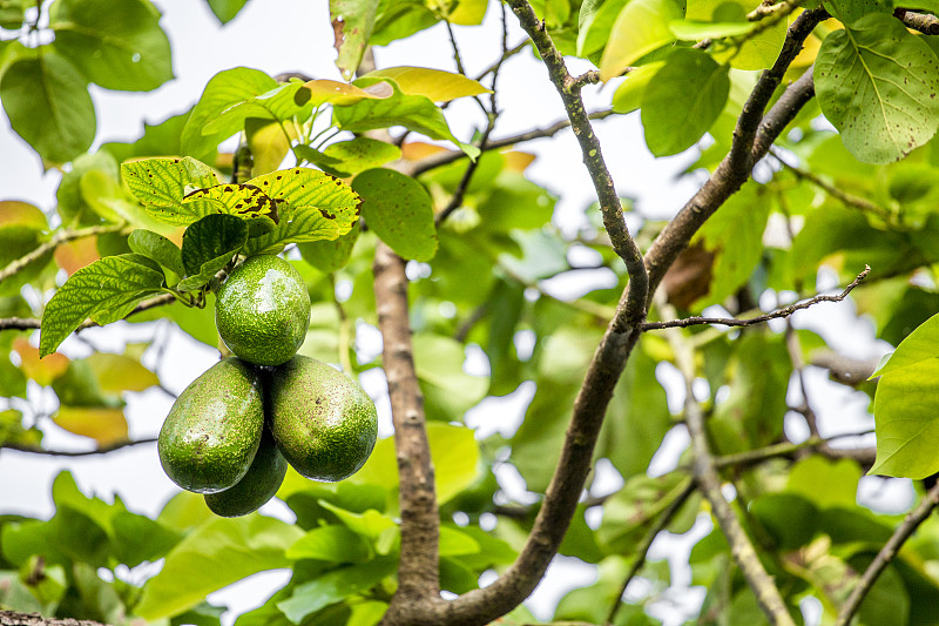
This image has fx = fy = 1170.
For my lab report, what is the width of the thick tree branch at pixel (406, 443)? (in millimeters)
The thick tree branch at pixel (406, 443) measures 32 millimeters across.
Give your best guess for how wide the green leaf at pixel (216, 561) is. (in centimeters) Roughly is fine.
Measured across, the green leaf at pixel (216, 561) comes to 7 centimeters.
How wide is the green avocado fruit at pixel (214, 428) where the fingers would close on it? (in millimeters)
To fit around the green avocado fruit at pixel (214, 428), the fingers should spread 66 millimeters.
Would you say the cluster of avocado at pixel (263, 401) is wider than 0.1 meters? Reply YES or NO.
YES
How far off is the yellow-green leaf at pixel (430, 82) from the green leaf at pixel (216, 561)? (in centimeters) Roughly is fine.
Going straight from the green leaf at pixel (216, 561) to the yellow-green leaf at pixel (430, 82) covers 54 centimeters.
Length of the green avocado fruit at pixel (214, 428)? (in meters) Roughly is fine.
Tip to tip, the green avocado fruit at pixel (214, 428) measures about 0.10 meters.
